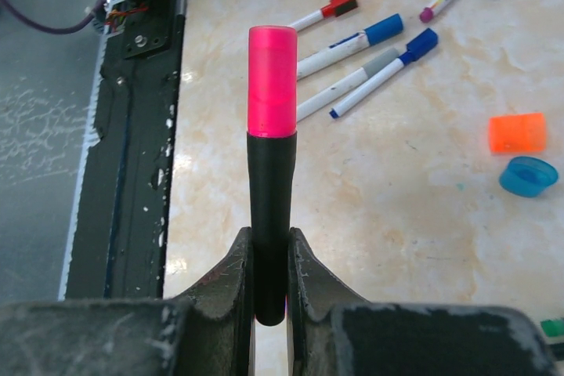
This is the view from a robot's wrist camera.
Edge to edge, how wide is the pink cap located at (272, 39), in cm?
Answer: 1.4 centimetres.
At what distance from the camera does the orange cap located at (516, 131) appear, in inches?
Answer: 9.0 inches.
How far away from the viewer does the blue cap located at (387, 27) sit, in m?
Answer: 0.286 metres.
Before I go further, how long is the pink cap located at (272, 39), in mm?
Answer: 32 millimetres.
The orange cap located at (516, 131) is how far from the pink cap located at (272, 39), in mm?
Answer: 208 millimetres.
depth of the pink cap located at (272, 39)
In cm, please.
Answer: 9.6 centimetres.
